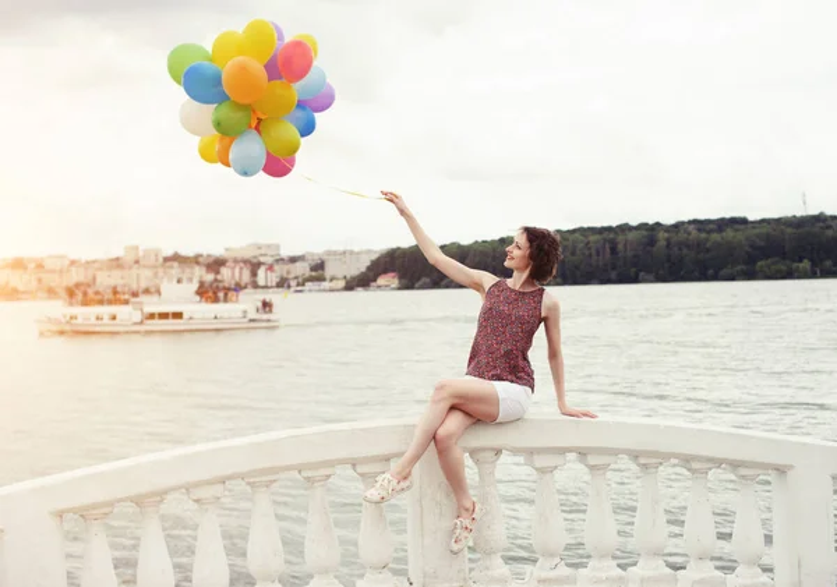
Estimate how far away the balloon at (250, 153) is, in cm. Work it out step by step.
Edge pixels: (248, 129), (248, 177)
True size ≈ 21.2 cm
Size in pixels = 177 - 129 = 48 px
Focal length ≈ 900 px
Depth = focal length × true size / size in pixels = 900 × 21.2 / 48 = 397.5 cm
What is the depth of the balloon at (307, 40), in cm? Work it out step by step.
Edge pixels: (295, 35), (317, 57)
True size ≈ 14.4 cm
Size in pixels = √((317 - 295)² + (57 - 35)²) = 31 px
Depth = focal length × true size / size in pixels = 900 × 14.4 / 31 = 418.1 cm
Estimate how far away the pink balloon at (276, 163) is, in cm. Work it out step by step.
Edge pixels: (264, 163), (293, 168)
True size ≈ 14.0 cm
Size in pixels = √((293 - 264)² + (168 - 163)²) = 29 px
Depth = focal length × true size / size in pixels = 900 × 14.0 / 29 = 434.5 cm
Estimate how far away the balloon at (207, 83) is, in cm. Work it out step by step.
Edge pixels: (181, 83), (222, 83)
True size ≈ 17.6 cm
Size in pixels = 222 - 181 = 41 px
Depth = focal length × true size / size in pixels = 900 × 17.6 / 41 = 386.3 cm
